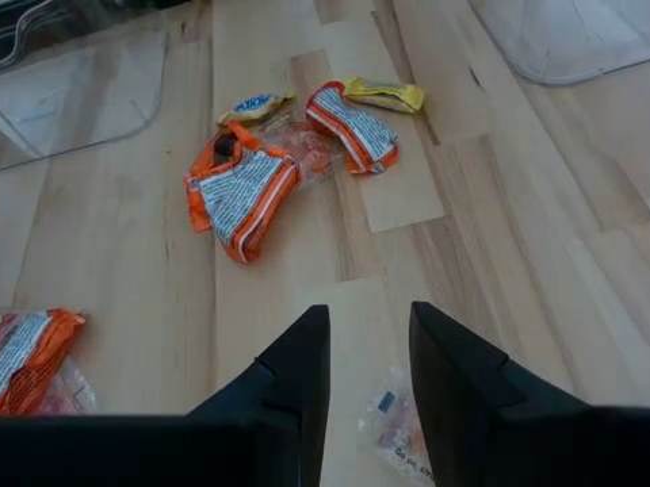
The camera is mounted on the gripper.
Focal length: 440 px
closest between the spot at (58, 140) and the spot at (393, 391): the spot at (393, 391)
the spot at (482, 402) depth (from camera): 6.2cm
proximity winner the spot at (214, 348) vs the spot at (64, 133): the spot at (214, 348)
